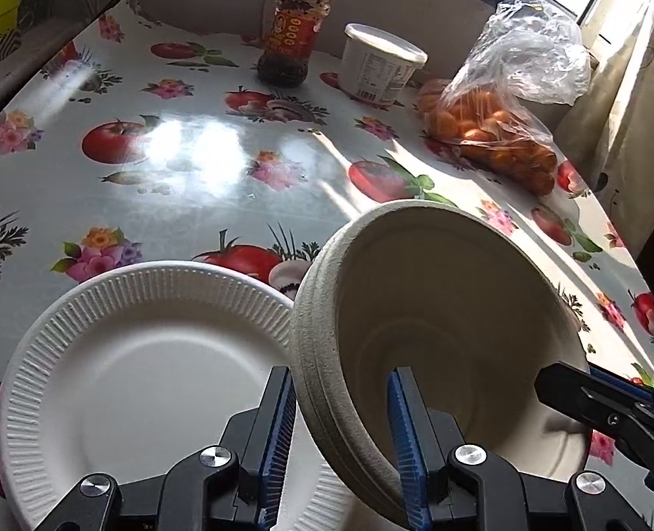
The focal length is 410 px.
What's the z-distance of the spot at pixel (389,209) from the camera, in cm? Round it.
15 cm
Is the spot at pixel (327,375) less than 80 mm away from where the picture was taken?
No
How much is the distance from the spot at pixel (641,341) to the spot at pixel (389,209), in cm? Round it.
42 cm
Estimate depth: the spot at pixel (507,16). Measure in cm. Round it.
42 cm
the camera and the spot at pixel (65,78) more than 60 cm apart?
No
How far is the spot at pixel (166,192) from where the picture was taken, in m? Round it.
0.28 m
